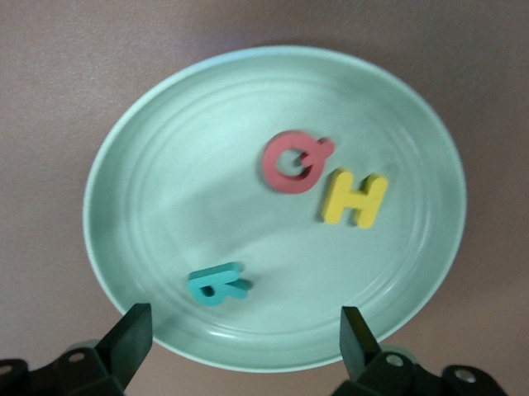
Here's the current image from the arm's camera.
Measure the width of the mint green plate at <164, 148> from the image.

The physical width of the mint green plate at <164, 148> comes out to 19.2 cm.

